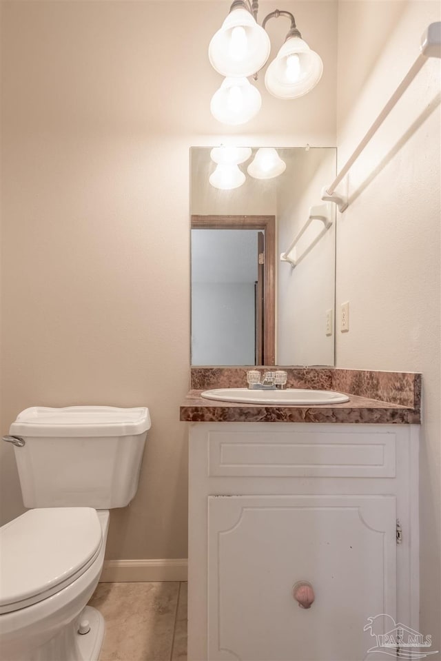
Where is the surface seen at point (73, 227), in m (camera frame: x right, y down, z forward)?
(-0.62, -0.43, 1.48)

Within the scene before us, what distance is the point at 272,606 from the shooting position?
0.89m

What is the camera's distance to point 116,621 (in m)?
1.21

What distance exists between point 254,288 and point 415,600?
3.62 feet

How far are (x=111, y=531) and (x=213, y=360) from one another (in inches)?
32.2

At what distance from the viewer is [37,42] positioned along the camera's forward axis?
4.85 feet

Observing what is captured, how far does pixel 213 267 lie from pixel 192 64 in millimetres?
868

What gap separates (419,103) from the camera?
2.87 feet

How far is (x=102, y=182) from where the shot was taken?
4.85 ft

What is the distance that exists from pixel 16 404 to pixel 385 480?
1.39 metres

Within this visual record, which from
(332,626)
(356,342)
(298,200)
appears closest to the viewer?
(332,626)

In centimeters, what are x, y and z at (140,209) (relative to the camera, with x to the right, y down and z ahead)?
(-34, -51, 148)

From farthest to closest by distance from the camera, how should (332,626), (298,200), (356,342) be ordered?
(298,200)
(356,342)
(332,626)

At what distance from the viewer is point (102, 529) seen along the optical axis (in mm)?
1098

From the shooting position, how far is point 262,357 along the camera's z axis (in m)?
1.48

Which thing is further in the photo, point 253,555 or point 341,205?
point 341,205

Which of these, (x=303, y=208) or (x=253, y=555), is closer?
(x=253, y=555)

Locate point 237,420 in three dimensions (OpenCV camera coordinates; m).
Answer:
(0.04, 0.23, 0.90)

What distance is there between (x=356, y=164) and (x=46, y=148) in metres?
1.25

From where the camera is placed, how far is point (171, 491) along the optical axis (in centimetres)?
146

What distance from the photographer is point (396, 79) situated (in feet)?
3.29

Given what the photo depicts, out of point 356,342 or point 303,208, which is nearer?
point 356,342

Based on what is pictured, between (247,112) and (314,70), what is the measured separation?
269 millimetres
